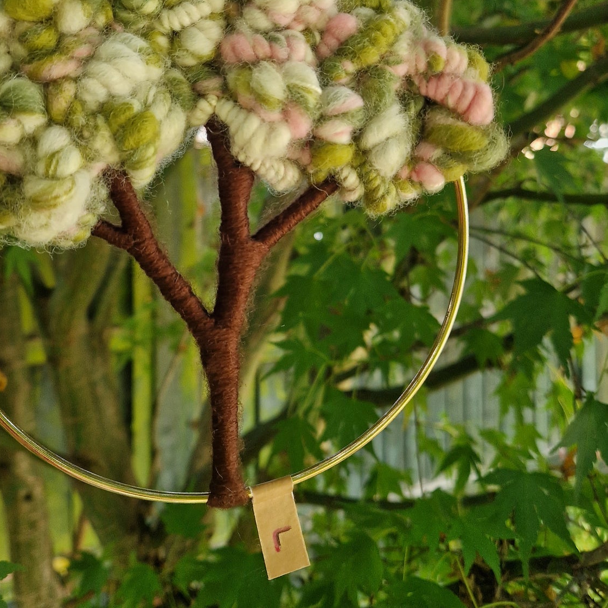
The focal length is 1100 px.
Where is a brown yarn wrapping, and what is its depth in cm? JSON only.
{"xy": [228, 290], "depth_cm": 41.6}
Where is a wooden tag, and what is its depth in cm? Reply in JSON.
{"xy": [279, 527], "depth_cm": 42.6}
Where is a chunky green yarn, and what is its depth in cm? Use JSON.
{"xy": [167, 78], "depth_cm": 38.7}
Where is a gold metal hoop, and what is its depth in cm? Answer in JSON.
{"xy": [194, 495], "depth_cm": 41.0}
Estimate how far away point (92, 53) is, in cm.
37.5
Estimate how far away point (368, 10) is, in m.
0.396
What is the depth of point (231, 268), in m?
0.418
